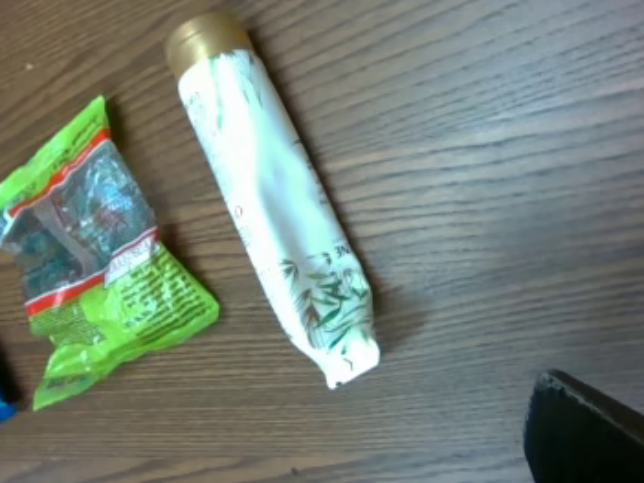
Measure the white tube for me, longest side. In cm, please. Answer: Approx. 20.0 centimetres.
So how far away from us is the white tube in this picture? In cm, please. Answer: Approx. 29.9 centimetres.
